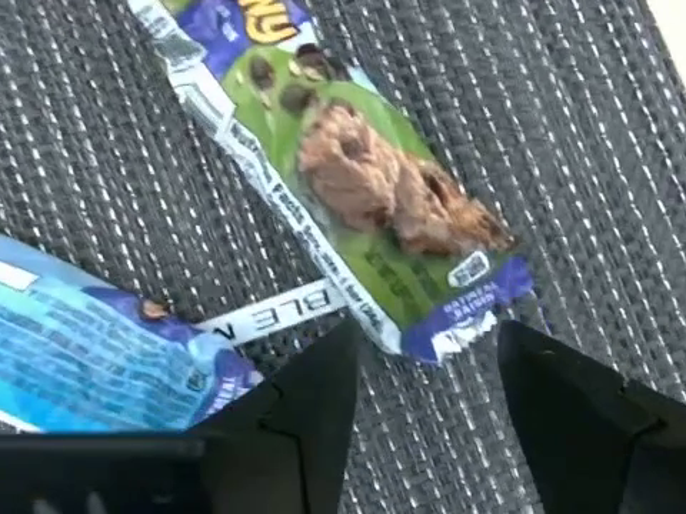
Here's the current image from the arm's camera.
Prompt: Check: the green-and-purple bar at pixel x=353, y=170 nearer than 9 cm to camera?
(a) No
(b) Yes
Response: a

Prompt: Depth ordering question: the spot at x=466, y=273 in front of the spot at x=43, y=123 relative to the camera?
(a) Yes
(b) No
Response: a

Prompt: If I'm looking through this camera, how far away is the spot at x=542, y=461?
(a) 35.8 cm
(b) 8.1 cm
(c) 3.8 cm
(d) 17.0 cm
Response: b

